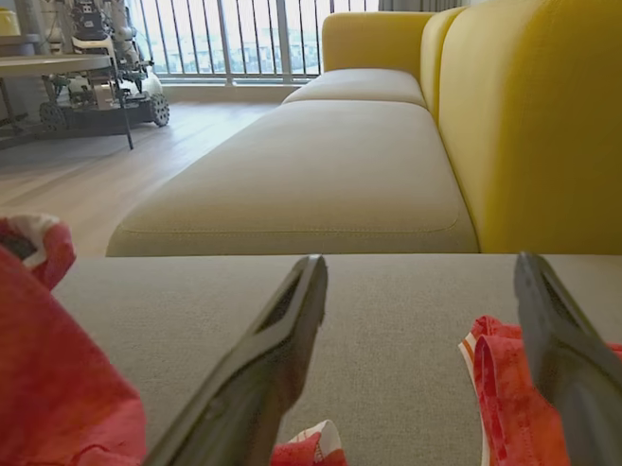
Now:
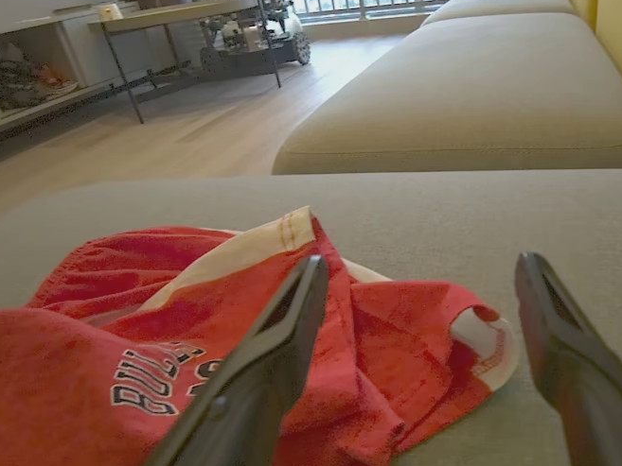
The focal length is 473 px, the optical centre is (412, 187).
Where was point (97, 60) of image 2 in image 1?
out of view
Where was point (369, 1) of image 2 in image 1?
[236, 69]
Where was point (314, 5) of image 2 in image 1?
[177, 67]
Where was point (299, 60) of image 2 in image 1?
[156, 121]
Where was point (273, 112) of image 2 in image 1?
[121, 176]
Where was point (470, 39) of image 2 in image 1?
[325, 123]
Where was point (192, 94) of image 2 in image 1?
[24, 153]
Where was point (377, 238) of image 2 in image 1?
[196, 326]
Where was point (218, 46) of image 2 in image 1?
[62, 102]
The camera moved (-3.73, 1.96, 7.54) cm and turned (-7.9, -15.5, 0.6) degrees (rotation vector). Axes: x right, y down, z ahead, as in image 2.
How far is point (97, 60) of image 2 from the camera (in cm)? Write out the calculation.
Match in image 1: out of view, so can't triangulate
Depth by eye ≈ 225.9 cm
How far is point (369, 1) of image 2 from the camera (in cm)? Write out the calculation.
Match in image 1: (236, 69)
Lens distortion: small
Without the rotation = (236, 69) rotated by (7.9, 15.5, -0.6) degrees = (366, 7)
Disparity in y = 7 − 1 = 6 px, too small to triangulate
Depth by eye ≈ 355.3 cm
